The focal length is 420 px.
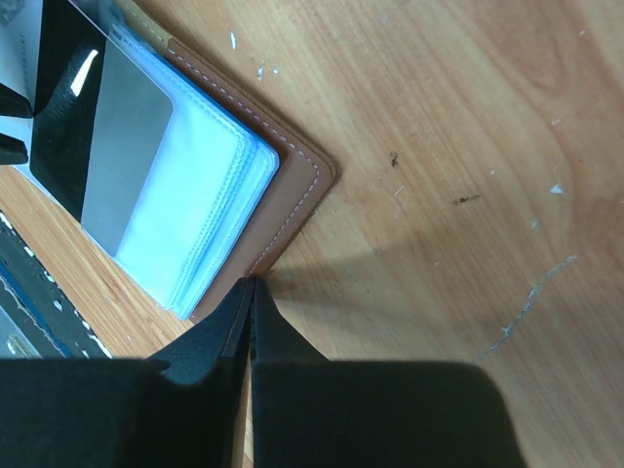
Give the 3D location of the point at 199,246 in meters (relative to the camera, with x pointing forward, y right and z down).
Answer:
(0.135, -0.037, 0.004)

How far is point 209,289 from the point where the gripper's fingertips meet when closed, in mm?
16

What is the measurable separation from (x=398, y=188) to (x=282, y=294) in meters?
0.060

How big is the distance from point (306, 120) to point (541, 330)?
0.254 ft

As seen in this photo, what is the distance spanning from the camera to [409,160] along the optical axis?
101mm

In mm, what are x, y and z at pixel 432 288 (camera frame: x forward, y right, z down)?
(116, 32, 14)

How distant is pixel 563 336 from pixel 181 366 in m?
0.088

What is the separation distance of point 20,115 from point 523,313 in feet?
0.560

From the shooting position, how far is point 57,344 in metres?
0.293

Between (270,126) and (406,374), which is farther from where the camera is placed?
(270,126)

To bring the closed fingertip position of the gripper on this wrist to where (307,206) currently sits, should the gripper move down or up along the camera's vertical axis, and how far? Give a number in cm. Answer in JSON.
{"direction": "up", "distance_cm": 2.6}

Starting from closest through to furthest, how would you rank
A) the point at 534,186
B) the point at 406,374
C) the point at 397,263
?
the point at 406,374
the point at 534,186
the point at 397,263

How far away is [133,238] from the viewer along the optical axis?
151mm

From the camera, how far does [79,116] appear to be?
0.132 metres

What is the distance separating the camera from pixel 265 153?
10.8cm

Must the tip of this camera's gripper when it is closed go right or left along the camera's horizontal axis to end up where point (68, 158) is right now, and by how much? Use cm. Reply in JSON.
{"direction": "left", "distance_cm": 6.8}

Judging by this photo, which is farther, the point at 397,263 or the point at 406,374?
the point at 397,263

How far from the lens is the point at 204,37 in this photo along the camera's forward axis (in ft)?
0.361

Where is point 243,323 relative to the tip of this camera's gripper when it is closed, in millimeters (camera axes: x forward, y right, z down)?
(-47, 5, 3)

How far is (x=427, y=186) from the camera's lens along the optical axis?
102 mm

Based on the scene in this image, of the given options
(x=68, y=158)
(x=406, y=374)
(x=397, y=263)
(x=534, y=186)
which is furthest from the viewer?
(x=68, y=158)

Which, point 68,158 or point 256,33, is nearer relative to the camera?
point 256,33

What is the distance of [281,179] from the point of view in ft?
0.377

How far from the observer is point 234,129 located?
107mm

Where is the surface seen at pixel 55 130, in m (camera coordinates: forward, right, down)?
(0.141, -0.092, -0.037)

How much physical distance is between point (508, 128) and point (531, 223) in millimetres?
22

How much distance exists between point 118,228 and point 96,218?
1.3 centimetres
